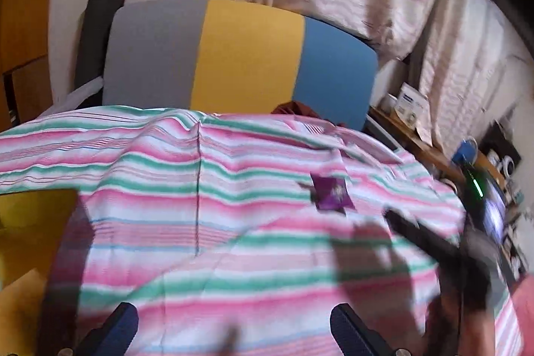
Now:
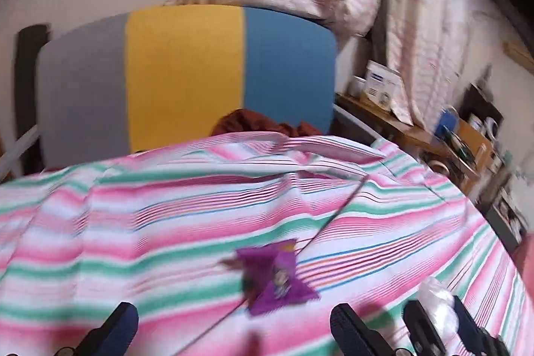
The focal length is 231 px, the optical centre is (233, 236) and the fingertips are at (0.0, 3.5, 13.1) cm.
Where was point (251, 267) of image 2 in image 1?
[317, 186]
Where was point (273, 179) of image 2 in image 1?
[324, 150]
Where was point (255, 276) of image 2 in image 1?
[319, 192]
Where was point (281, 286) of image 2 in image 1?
[338, 196]
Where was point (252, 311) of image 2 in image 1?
[320, 208]
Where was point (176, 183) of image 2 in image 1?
[261, 136]
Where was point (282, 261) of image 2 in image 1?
[340, 182]
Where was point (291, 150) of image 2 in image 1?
[336, 136]
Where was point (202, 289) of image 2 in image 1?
[288, 193]
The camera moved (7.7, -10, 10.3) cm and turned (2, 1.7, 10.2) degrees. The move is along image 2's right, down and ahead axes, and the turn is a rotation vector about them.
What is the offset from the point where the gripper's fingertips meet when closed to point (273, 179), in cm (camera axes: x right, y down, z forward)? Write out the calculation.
Match in image 1: (324, 150)
Lens distortion: too large to triangulate
Depth by eye ≈ 29.8 cm
Right of the camera ≈ 5.4 cm
Down from the camera ≈ -7.6 cm
From the fingertips = (right, down, depth) - fingertips = (5.4, -7.6, 29.8) - (0.0, 3.5, 13.1) = (5.4, -11.1, 16.7) cm
Is that point where the fingertips would close? no
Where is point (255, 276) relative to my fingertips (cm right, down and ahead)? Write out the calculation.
Match in image 1: (319, 192)
Lens distortion: too large to triangulate
Depth by eye ≈ 18.3 cm
Right of the camera = (x - centre x) · depth / focal length = (255 - 233) · 18.3 / 231 = 1.7 cm
Down from the camera = (y - centre y) · depth / focal length = (276 - 236) · 18.3 / 231 = 3.2 cm
From the fingertips = (right, down, depth) - fingertips = (1.7, 3.2, 18.3) - (0.0, 3.5, 13.1) = (1.7, -0.3, 5.2) cm
Is that point where the fingertips would close? no
